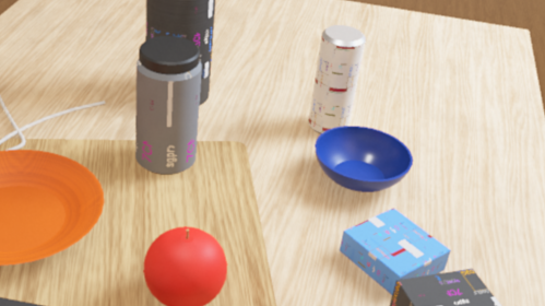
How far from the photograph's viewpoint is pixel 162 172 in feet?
2.89

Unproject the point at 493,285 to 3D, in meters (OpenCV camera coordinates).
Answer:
(0.222, 0.134, 0.803)

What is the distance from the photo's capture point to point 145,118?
0.85 metres

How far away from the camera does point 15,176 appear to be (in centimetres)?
84.5

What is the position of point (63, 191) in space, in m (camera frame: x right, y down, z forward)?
(-0.228, 0.042, 0.833)

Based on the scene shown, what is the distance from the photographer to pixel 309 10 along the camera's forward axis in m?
1.32

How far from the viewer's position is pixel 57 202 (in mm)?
823

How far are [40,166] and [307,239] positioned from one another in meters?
0.31

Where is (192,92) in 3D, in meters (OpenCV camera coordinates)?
(-0.087, -0.066, 0.840)

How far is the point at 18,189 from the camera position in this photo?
0.83 metres

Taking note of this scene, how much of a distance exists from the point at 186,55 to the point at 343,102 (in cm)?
23.6

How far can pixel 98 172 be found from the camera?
0.88 m

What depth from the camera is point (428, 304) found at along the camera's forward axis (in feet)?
2.21

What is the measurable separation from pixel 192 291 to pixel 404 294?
185mm

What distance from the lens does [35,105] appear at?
98.8 cm
